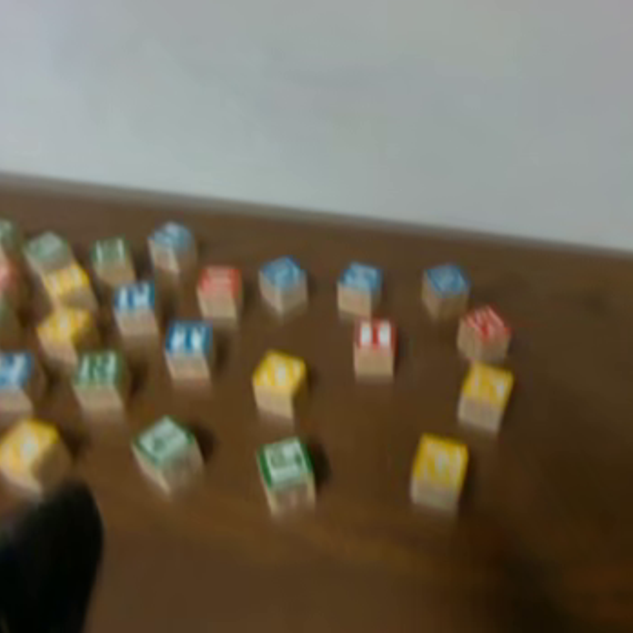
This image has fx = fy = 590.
Is it accurate to tell a viewer of this photo that the red-lettered cube at column 486, row 333 sits on the right side of the yellow cube at column 281, row 375? Yes
Which edge should a side-to-side scan start from, left or right, if the yellow cube at column 281, row 375 is meant to come ahead of the yellow block at column 442, row 453? Left
Suppose a hand presses on the camera-view right side of the red-lettered cube at column 486, row 333 and shoves it sideways; will the red-lettered cube at column 486, row 333 go toward the gripper or away from the gripper? Toward the gripper
